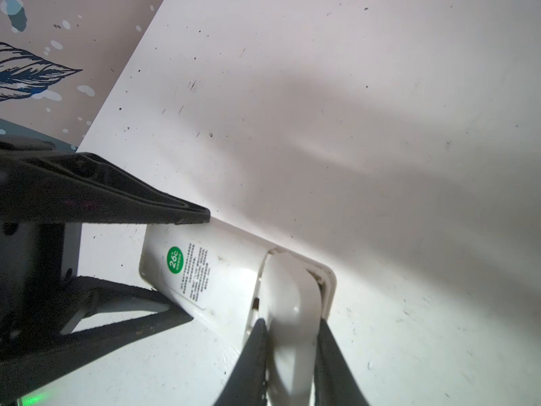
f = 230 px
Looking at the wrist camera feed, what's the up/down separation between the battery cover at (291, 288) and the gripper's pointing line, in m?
The battery cover at (291, 288) is 0.020 metres up.
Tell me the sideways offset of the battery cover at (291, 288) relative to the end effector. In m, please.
Looks like 0.001 metres right.
